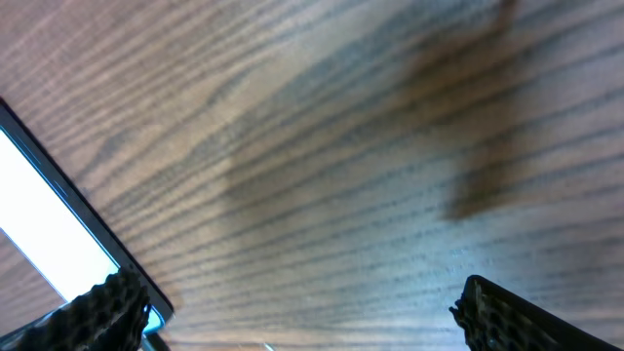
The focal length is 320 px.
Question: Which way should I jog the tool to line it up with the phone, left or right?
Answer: Left.

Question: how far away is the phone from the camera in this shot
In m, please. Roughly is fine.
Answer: Approx. 0.18 m.

